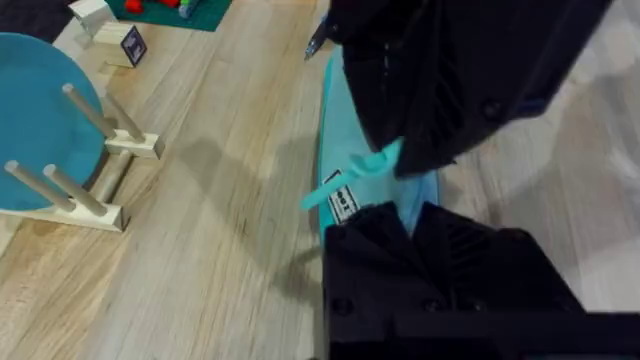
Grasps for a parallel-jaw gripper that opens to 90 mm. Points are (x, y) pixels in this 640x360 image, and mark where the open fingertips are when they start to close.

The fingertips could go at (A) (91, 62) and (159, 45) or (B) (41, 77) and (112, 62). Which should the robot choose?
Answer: A

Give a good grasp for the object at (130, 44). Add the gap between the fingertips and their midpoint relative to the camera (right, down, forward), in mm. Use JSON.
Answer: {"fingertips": [[88, 64], [160, 38]], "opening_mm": 73, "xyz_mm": [-192, -133, 365]}

